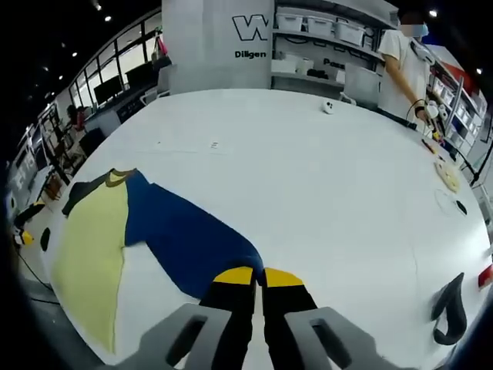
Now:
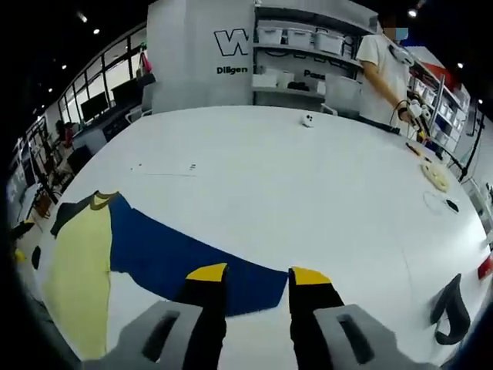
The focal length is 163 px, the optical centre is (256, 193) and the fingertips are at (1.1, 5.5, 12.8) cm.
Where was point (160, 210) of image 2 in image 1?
[180, 183]
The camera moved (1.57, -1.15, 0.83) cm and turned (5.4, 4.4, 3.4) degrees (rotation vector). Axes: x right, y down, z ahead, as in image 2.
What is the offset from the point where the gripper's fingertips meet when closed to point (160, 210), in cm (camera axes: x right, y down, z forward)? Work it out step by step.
Match in image 1: (180, 183)
Lens distortion: too large to triangulate
Estimated depth ~ 29.3 cm
Right of the camera ~ -19.8 cm
Down from the camera ~ 3.5 cm
From the fingertips = (right, down, depth) - fingertips = (-19.8, 3.5, 29.3) - (1.1, 5.5, 12.8) = (-20.9, -2.0, 16.5) cm
Between the fingers? no
